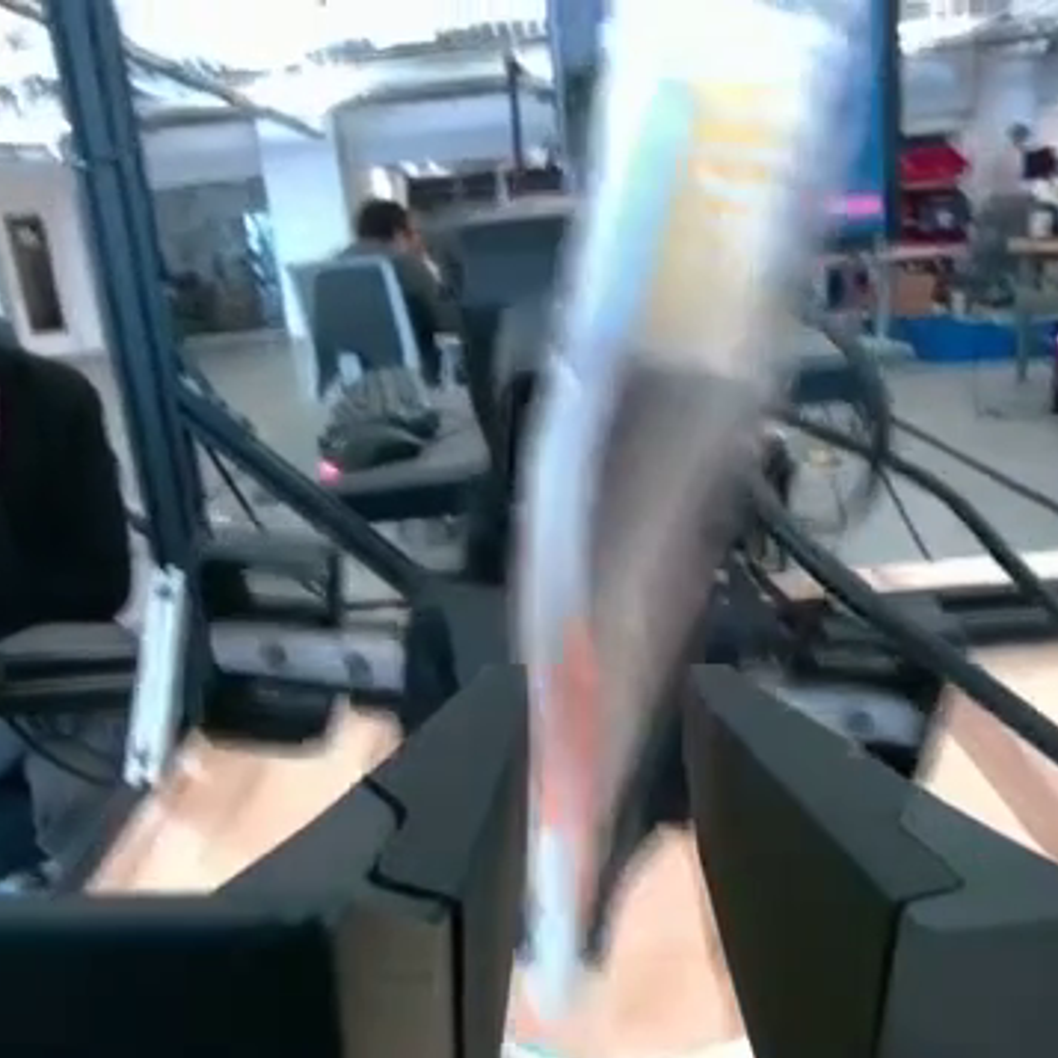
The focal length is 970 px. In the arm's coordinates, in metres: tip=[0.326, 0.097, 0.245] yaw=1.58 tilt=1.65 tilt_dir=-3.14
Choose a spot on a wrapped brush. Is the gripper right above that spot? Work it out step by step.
Wrapped brush: pixel (650, 416)
Going straight down, the gripper lands at: (609, 700)
Error right in the image ~ 0.007 m
Error up in the image ~ 0.001 m
Image right, in the arm's axes = (cos(yaw), sin(yaw)) = (cos(1.58), sin(1.58)) = (-0.009, 1.000)
Image up, in the arm's axes = (-sin(yaw), cos(yaw)) = (-1.000, -0.009)
Move = error right * image right + error up * image up = 0.007 * (-0.009, 1.000) + 0.001 * (-1.000, -0.009) = (-0.001, 0.007) m
New position = tip + move = (0.326, 0.097) + (-0.001, 0.007) = (0.325, 0.104) m
Length of the move = sqrt((-0.001)**2 + 0.007**2) = 0.007 m
Lined up (within 0.02 m)? 0.007 < 0.02, so yes
